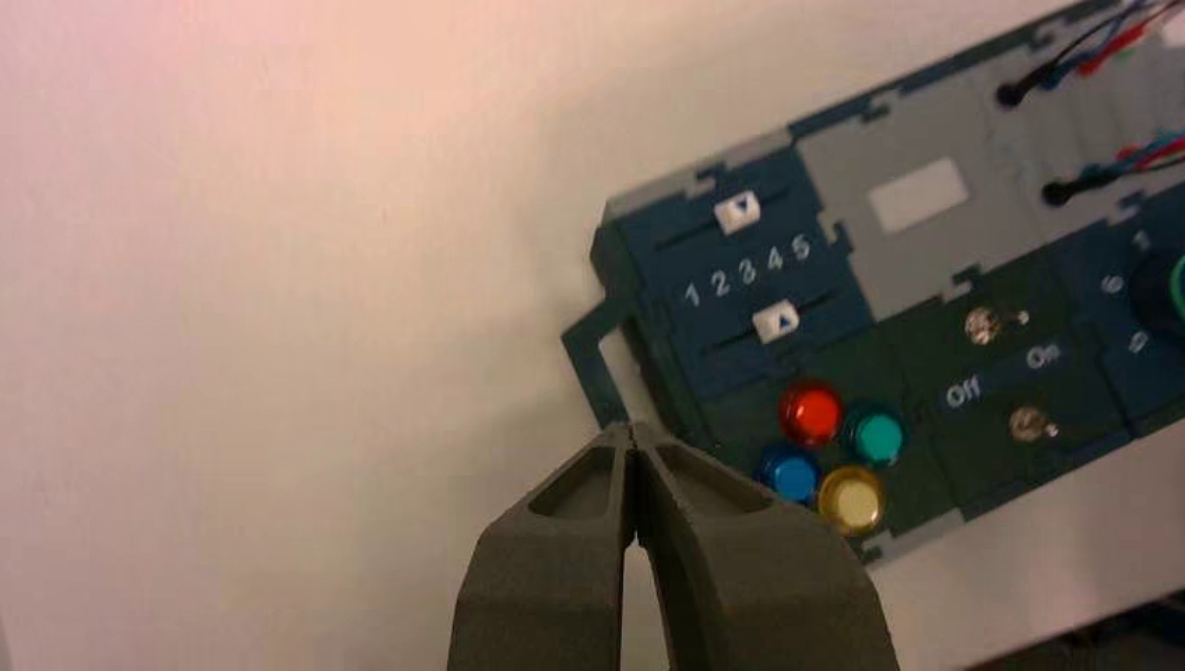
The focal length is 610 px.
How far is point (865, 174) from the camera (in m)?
0.30
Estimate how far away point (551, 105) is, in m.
0.39
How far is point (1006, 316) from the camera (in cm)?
30.4
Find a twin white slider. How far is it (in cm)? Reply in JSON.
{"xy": [737, 210], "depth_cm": 28.4}
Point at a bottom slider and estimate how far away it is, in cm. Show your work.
Location: (774, 319)
Opposite edges: (755, 332), (795, 311)
Span in the image = √((795 − 755)² + (332 − 311)²) = 45 px
Real span ≈ 2.0 cm
Distance = focal length × real span / span in the image = 610 × 2.0 / 45 = 27.1 cm
